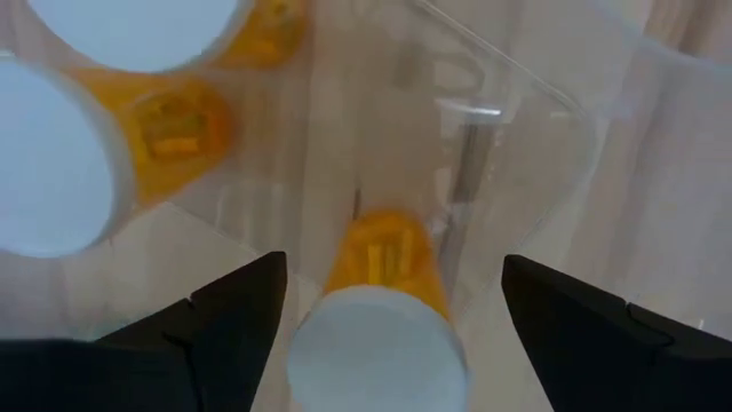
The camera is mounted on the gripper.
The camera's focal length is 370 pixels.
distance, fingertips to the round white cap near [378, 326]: 2.7 cm.
